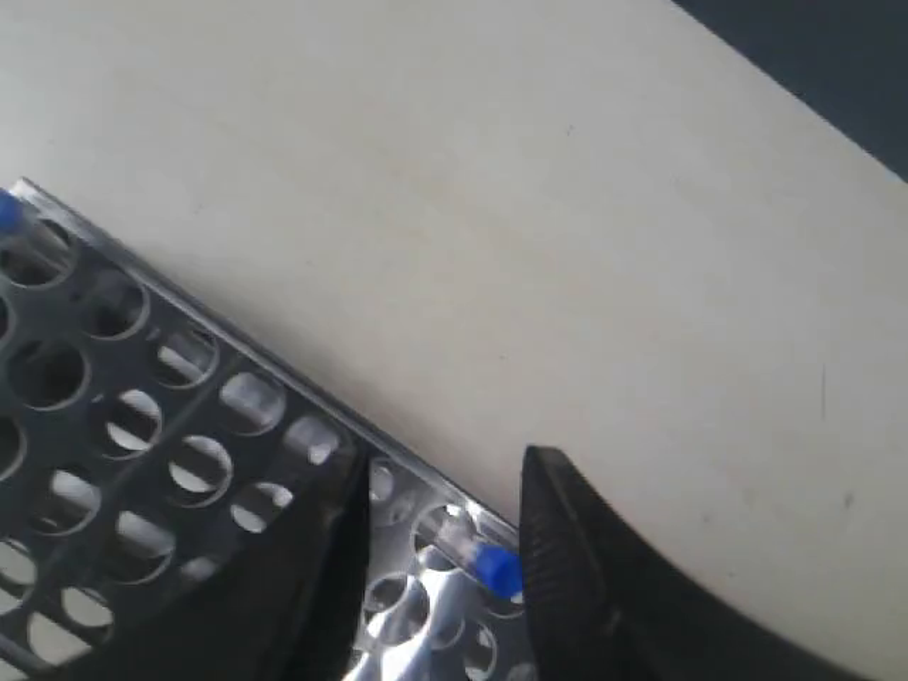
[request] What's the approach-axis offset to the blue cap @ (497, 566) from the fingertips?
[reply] 0.056m
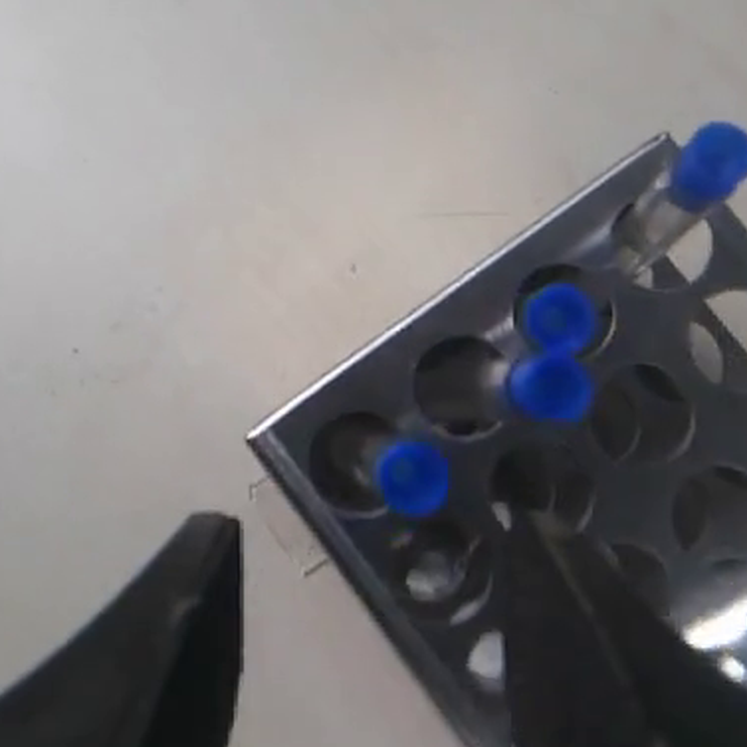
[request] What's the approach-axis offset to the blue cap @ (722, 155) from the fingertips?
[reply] 0.061m
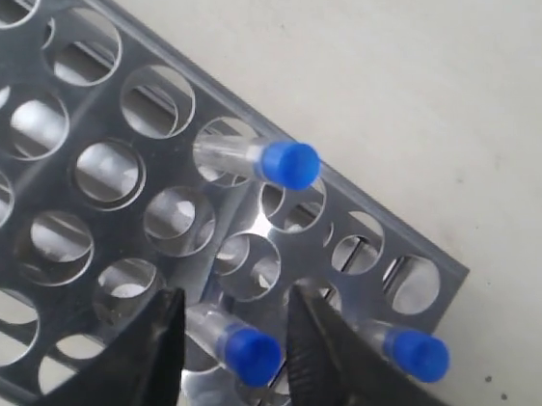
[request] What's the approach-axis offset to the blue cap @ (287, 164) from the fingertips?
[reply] 0.007m
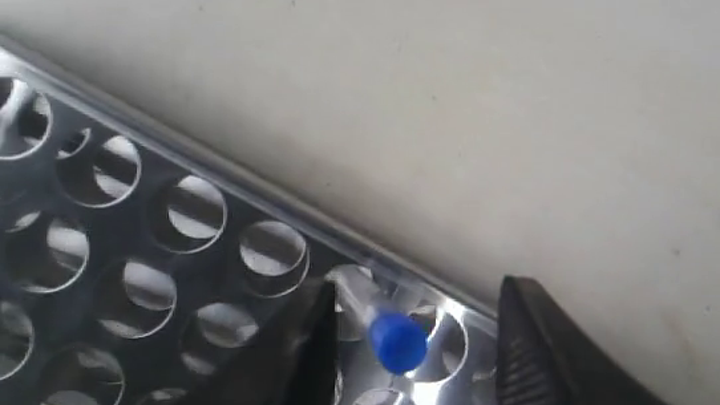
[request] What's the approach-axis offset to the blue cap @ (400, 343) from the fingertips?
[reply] 0.024m
